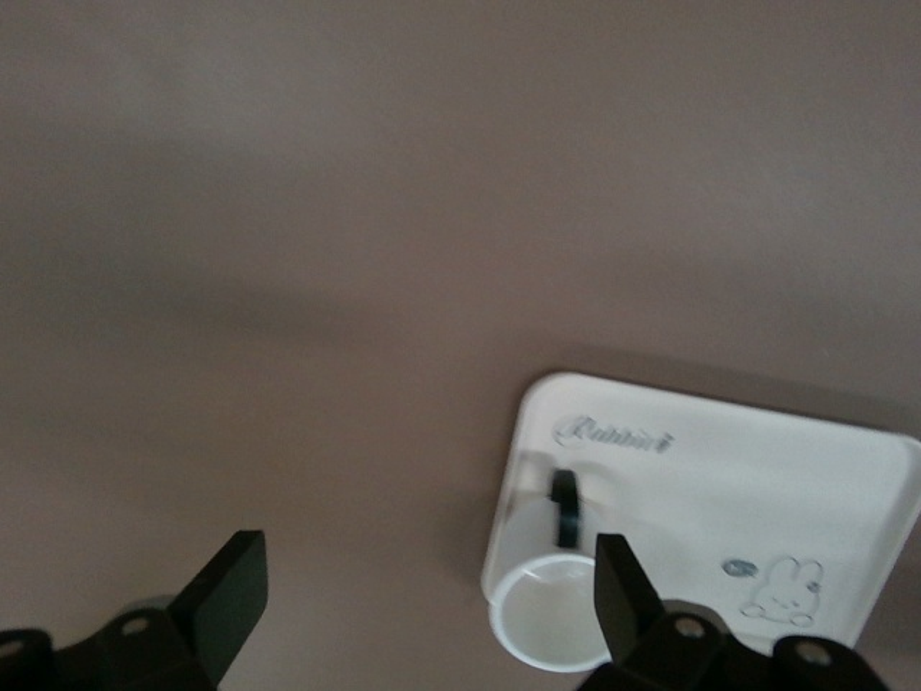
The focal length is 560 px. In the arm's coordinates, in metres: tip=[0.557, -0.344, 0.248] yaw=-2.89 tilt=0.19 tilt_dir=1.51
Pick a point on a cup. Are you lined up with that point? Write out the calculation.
Cup: at (554, 634)
Going straight down, the gripper lands at: (470, 345)
Gap right in the image ~ 0.060 m
Gap up in the image ~ -0.198 m
Image right, in the arm's axes = (cos(yaw), sin(yaw)) = (cos(-2.89), sin(-2.89)) = (-0.969, -0.249)
Image up, in the arm's axes = (-sin(yaw), cos(yaw)) = (0.249, -0.969)
Move = gap right * image right + gap up * image up = 0.060 * (-0.969, -0.249) + (-0.198) * (0.249, -0.969) = (-0.107, 0.177) m
Goal = tip + move = (0.557, -0.344) + (-0.107, 0.177) = (0.450, -0.167) m
Length of the move = sqrt((-0.107)**2 + 0.177**2) = 0.207 m
Lined up (within 0.02 m)? 0.207 >= 0.02, so no
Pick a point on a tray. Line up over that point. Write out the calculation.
Tray: at (749, 468)
Going straight down, the gripper lands at: (470, 345)
Gap right in the image ~ 0.210 m
Gap up in the image ~ -0.098 m
Image right, in the arm's axes = (cos(yaw), sin(yaw)) = (cos(-2.89), sin(-2.89)) = (-0.969, -0.249)
Image up, in the arm's axes = (-sin(yaw), cos(yaw)) = (0.249, -0.969)
Move = gap right * image right + gap up * image up = 0.210 * (-0.969, -0.249) + (-0.098) * (0.249, -0.969) = (-0.228, 0.043) m
Goal = tip + move = (0.557, -0.344) + (-0.228, 0.043) = (0.329, -0.301) m
Length of the move = sqrt((-0.228)**2 + 0.043**2) = 0.232 m
Lined up to begin with (within 0.02 m)? 0.232 >= 0.02, so no
